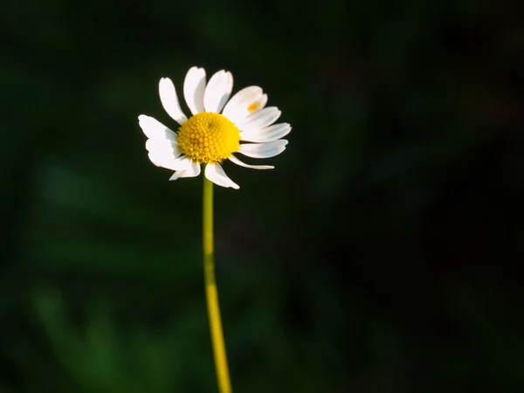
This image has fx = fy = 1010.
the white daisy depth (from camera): 5.7 inches
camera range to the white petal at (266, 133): 5.8 inches
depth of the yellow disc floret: 5.6 inches
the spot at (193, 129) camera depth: 5.8 inches
